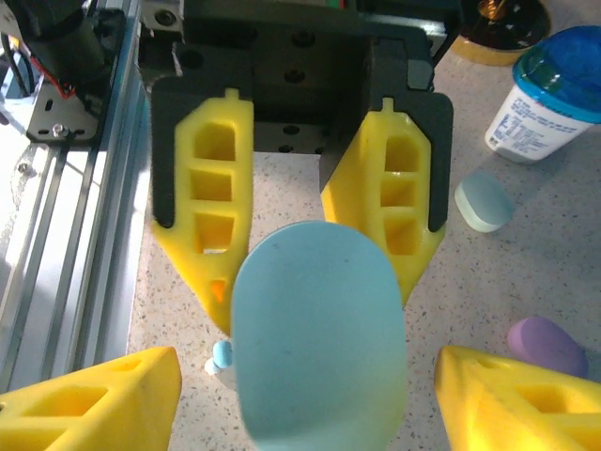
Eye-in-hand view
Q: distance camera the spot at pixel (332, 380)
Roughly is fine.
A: About 8 cm.
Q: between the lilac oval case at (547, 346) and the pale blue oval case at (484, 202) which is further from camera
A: It's the pale blue oval case.
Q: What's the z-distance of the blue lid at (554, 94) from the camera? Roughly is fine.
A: 31 cm.
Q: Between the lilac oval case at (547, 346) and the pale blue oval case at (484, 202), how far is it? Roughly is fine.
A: I'd say 13 cm.
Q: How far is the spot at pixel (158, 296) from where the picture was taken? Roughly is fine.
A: 32 cm from the camera.
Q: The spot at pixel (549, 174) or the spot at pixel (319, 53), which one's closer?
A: The spot at pixel (319, 53) is closest.
